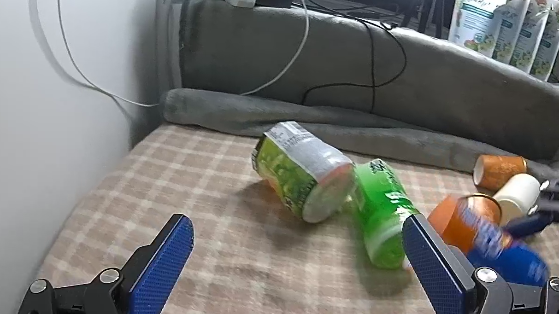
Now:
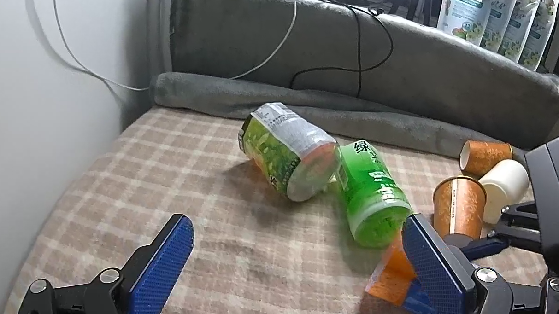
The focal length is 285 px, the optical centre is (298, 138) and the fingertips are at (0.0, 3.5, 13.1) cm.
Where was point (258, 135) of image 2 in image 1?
[273, 156]
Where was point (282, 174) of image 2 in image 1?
[298, 196]
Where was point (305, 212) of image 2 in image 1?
[321, 234]
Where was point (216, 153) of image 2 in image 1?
[228, 172]
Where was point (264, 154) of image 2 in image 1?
[279, 176]
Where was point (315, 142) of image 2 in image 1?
[332, 163]
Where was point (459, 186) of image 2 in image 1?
[475, 204]
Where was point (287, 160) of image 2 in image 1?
[303, 182]
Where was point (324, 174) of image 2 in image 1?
[340, 194]
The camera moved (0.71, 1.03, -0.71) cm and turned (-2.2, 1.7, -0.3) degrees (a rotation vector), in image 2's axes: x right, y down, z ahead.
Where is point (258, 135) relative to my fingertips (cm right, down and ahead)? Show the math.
Same point in image 1: (273, 156)
Lens distortion: small
Corrected for the turn = (273, 156) rotated by (2.2, -1.7, 0.3) degrees = (264, 145)
Shift in y = 145 - 135 = 10 px
Pixels from centre = 145 - 138 = 7 px
Depth = (focal length * move down - pixels from centre * move ahead) / shift = (285 * 1.03 - 7 * (-0.71)) / 10 = (293.55 - (-4.97)) / 10 = 298.52 / 10 = 29.9 cm
Right of the camera = (x - centre x) * depth / focal length = (258 - 298) * 29.9 / 285 = -4.2 cm
Down from the camera = (y - centre y) * depth / focal length = (135 - 138) * 29.9 / 285 = -0.3 cm
Offset = (right, down, depth) - fingertips = (-4.2, -0.3, 29.9) - (0.0, 3.5, 13.1) = (-4.2, -3.8, 16.8) cm
Between the fingers? no
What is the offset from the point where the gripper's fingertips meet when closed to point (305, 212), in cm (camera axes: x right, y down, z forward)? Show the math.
Same point in image 1: (321, 234)
Lens distortion: too large to triangulate
Depth ~ 30.1 cm
Right of the camera ~ 0.8 cm
Down from the camera ~ 8.0 cm
Offset = (right, down, depth) - fingertips = (0.8, 8.0, 30.1) - (0.0, 3.5, 13.1) = (0.8, 4.5, 17.0) cm
Between the fingers? no
